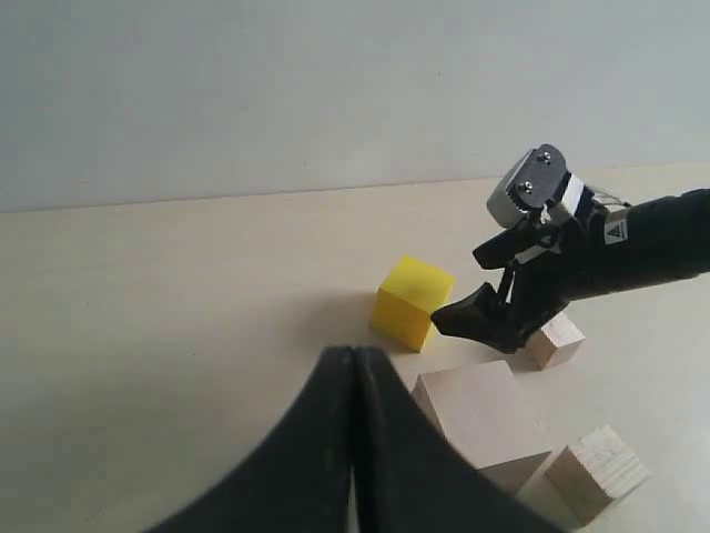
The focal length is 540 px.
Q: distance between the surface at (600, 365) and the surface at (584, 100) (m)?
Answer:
They're about 0.369 m apart.
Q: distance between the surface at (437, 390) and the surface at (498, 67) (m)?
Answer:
They're about 0.419 m apart.
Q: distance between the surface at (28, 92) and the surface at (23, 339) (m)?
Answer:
They're about 0.231 m apart.
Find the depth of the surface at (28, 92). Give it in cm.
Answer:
That's 52.3 cm.
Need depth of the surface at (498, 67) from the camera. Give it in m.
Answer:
Its depth is about 0.665 m.
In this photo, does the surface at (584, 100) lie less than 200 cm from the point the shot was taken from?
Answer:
Yep.
